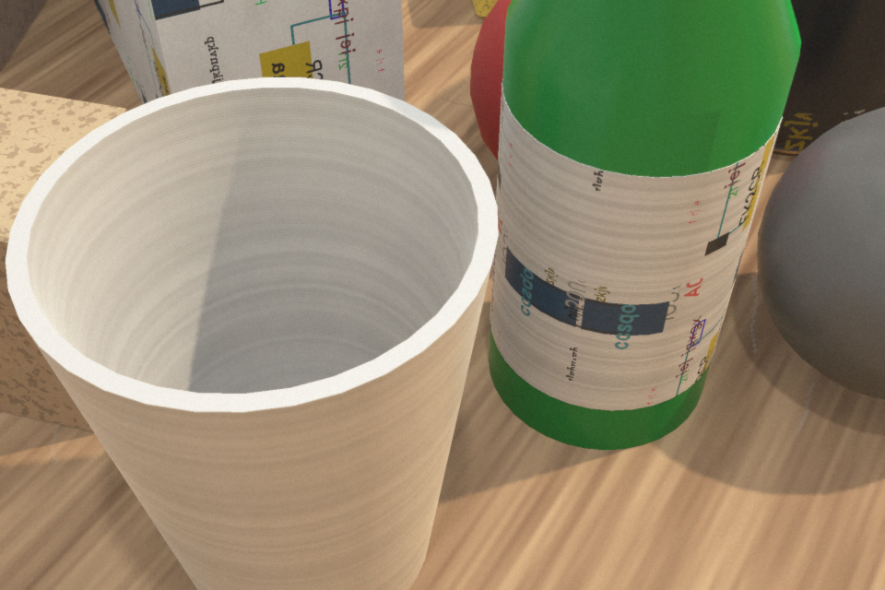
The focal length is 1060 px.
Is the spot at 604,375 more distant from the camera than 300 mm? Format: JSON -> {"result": false}
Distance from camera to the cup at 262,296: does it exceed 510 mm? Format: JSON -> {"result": false}
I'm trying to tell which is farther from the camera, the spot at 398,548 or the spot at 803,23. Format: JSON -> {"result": "spot at 803,23"}
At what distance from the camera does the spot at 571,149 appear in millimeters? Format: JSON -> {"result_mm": 185}
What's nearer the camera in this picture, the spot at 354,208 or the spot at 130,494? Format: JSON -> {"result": "spot at 354,208"}
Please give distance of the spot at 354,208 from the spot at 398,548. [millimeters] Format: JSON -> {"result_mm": 63}
